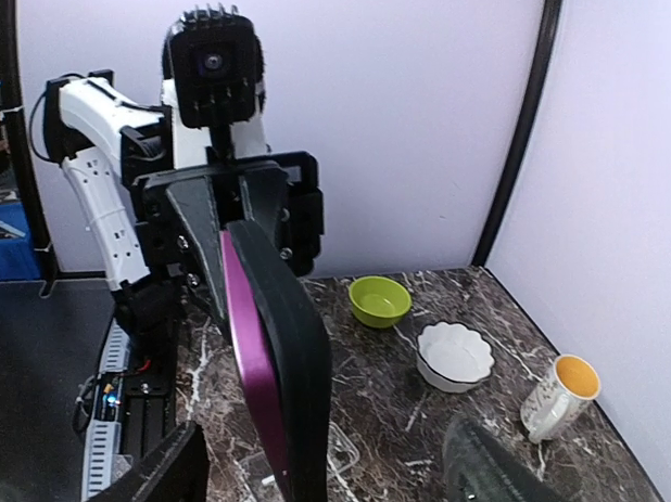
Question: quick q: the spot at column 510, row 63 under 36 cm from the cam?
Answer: no

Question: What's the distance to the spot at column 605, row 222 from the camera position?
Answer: 57.3 cm

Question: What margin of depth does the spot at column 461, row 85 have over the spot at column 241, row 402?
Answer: 18.2 cm

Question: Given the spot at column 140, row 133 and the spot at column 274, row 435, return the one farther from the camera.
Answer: the spot at column 140, row 133

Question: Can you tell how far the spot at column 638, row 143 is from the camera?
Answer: 48.5 cm

